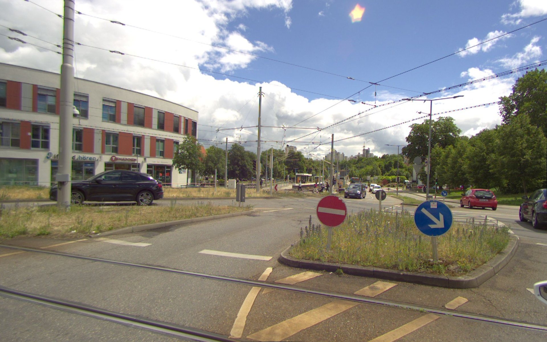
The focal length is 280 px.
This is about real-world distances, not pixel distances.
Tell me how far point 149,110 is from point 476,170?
1822 inches

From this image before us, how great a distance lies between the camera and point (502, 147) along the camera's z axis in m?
30.6

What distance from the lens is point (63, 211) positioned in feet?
29.7

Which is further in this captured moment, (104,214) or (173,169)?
(173,169)

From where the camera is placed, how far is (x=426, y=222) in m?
4.69

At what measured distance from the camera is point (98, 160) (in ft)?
116

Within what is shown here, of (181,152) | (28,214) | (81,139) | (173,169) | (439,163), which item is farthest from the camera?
(439,163)

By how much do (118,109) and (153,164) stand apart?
8.66m

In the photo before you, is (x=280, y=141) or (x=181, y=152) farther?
(x=181, y=152)

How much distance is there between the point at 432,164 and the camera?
6385cm

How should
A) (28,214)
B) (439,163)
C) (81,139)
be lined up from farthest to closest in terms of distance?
(439,163)
(81,139)
(28,214)

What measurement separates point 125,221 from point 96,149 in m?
33.5

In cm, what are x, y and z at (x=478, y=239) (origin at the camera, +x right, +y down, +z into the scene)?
(425, 133, 589)

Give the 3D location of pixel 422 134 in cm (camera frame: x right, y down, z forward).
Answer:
(3770, -961, 7201)

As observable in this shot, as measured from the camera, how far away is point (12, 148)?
98.8ft

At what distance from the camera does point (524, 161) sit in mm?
28741

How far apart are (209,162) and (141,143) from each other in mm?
11877

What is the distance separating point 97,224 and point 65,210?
2284 millimetres

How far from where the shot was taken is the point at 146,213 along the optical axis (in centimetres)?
1040

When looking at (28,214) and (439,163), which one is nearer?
(28,214)

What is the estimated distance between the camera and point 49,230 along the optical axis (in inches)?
282

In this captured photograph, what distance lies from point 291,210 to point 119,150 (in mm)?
32050

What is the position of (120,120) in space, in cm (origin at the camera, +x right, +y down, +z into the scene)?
(-2065, -671, 3744)
